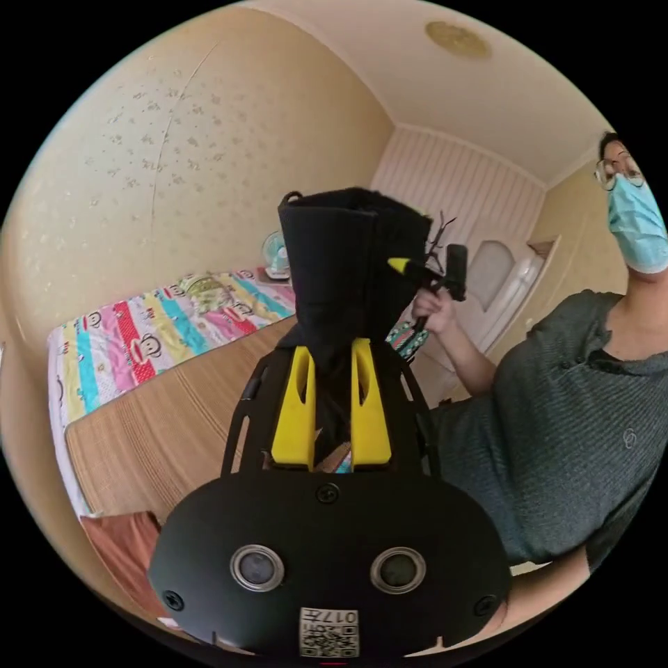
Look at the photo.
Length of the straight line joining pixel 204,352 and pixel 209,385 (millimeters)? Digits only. 220
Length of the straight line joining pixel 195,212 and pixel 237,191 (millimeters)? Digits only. 387
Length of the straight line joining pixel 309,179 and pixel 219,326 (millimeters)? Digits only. 1754
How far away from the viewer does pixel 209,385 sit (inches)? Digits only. 28.9
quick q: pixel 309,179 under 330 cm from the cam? yes
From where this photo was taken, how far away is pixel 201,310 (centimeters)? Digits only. 108.8
